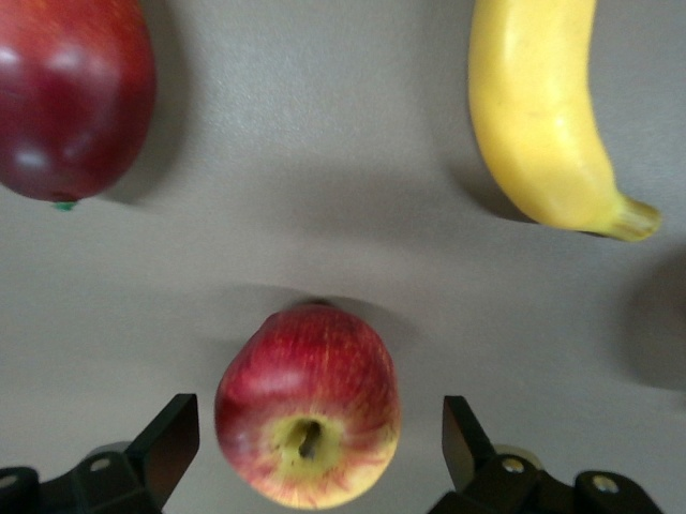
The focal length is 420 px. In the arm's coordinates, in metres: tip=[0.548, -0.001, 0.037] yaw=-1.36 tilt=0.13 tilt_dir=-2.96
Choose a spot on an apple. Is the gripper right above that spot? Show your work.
Apple: at (309, 419)
Spot straight below the gripper: (320, 418)
Offset right in the picture ≈ -0.002 m
Offset up in the picture ≈ 0.011 m
Picture right, in the arm's axes = (cos(yaw), sin(yaw)) = (cos(-1.36), sin(-1.36)) = (0.209, -0.978)
Picture up, in the arm's axes = (-sin(yaw), cos(yaw)) = (0.978, 0.209)
Move = offset right × picture right + offset up × picture up = -0.002 × (0.209, -0.978) + 0.011 × (0.978, 0.209) = (0.010, 0.004) m
Goal = tip + move = (0.548, -0.001) + (0.010, 0.004) = (0.558, 0.003) m
Distance to move = √(0.010² + 0.004²) = 0.011 m
Lined up (within 0.02 m)? 0.011 < 0.02, so yes
